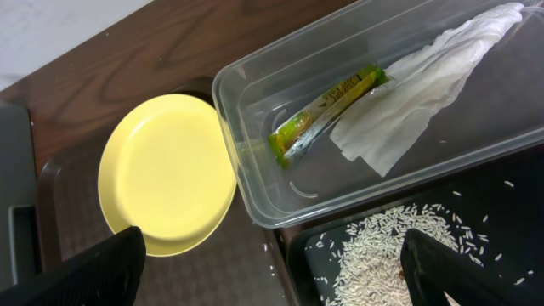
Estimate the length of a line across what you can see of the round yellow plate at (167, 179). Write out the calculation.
True span ≈ 18.6 cm
Edges: (142, 104), (185, 251)
Span in pixels = √((185 − 142)² + (251 − 104)²) = 153 px
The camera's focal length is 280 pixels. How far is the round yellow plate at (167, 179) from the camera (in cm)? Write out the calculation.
Depth = focal length × true span ÷ span in pixels = 280 × 18.6 ÷ 153 = 34.0 cm
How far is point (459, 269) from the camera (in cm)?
7.2
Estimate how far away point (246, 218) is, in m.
0.297
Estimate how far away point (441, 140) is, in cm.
25.7
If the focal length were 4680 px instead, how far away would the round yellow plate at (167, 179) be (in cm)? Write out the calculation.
Depth = focal length × true span ÷ span in pixels = 4680 × 18.6 ÷ 153 = 568.9 cm
